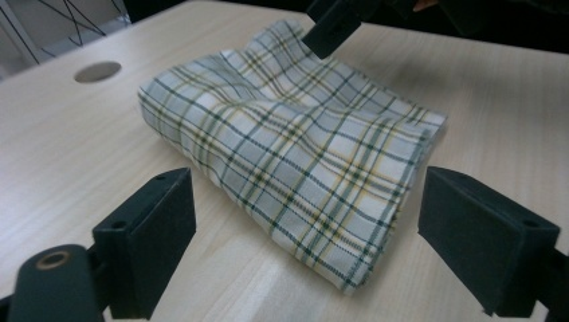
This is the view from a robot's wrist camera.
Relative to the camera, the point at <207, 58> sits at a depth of 0.231 metres.
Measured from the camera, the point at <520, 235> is 0.062 metres away.
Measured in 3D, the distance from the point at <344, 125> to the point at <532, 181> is 0.134 metres.
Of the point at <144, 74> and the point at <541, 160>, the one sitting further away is the point at <144, 74>.
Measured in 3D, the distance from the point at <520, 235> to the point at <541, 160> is 0.194 metres.
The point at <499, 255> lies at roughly 0.068 metres from the camera.
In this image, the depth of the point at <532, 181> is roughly 0.191 metres.
